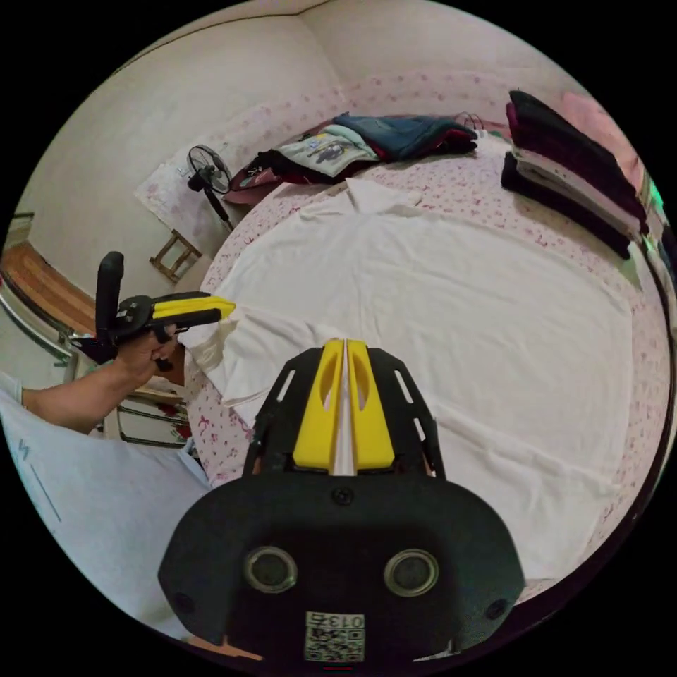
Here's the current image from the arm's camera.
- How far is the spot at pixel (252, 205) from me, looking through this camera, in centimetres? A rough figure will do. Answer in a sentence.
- From the lens, the spot at pixel (252, 205) is about 117 cm away.
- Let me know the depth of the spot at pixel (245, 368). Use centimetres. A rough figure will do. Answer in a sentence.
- Relative to the camera, the spot at pixel (245, 368) sits at a depth of 23 cm.
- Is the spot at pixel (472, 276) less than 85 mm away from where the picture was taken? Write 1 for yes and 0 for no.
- 0
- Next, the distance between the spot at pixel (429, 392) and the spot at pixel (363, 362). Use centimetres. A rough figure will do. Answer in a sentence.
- The real-world distance between the spot at pixel (429, 392) and the spot at pixel (363, 362) is approximately 10 cm.
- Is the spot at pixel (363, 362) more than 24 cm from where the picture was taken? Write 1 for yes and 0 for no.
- 0
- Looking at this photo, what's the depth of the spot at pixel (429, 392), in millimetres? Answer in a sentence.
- From where the picture was taken, the spot at pixel (429, 392) is about 162 mm away.
